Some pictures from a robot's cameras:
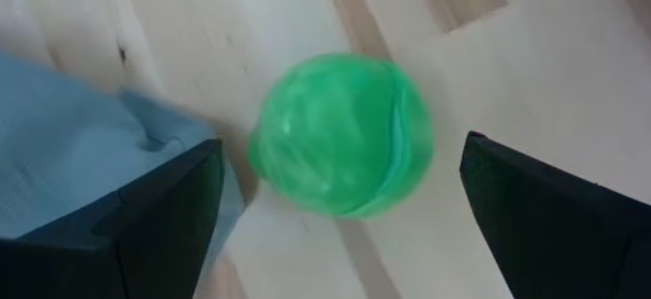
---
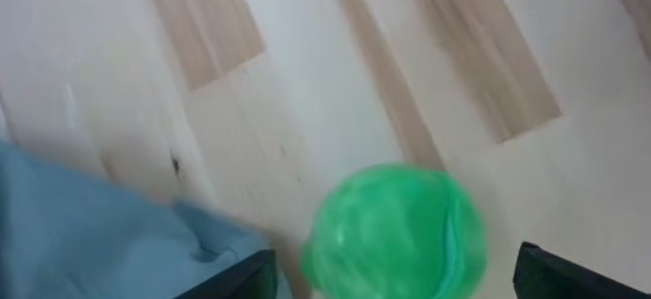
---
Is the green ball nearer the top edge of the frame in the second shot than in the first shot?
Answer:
No.
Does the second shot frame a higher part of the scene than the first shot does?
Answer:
Yes.
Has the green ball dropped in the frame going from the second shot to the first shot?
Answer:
No.
